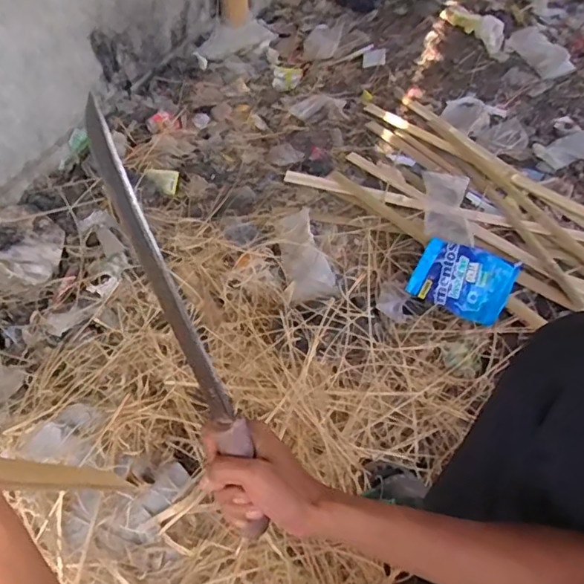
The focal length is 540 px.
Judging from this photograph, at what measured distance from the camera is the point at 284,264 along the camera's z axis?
1.150 m

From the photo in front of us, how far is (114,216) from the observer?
49.52 inches

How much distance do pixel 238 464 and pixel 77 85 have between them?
3.744 feet

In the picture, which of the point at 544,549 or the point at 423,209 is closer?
the point at 544,549

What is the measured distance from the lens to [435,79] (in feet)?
5.181

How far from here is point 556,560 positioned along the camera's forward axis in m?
0.428

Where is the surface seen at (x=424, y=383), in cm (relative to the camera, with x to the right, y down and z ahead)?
(23.7, 16.3, 95.9)

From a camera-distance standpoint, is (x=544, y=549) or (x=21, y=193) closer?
(x=544, y=549)

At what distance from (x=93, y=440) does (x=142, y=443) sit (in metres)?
0.070

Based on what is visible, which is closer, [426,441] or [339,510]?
[339,510]

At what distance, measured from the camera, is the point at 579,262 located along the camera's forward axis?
114.8cm

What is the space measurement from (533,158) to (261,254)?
760 mm

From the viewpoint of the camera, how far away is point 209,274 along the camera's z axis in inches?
39.70

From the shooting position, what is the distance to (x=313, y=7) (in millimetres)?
1783

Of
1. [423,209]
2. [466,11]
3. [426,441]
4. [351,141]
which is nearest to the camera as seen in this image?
[426,441]

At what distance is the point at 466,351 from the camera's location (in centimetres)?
102.6

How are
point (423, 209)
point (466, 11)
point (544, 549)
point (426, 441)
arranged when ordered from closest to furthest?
1. point (544, 549)
2. point (426, 441)
3. point (423, 209)
4. point (466, 11)

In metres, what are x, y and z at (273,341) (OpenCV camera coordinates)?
(-0.032, 0.084, 0.914)

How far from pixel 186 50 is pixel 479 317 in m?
1.166

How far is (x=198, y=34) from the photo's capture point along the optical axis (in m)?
1.693

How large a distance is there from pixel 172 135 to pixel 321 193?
0.471 meters

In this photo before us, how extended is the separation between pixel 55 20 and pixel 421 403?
43.87 inches

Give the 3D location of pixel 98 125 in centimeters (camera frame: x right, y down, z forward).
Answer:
(-15.2, -13.1, 42.0)
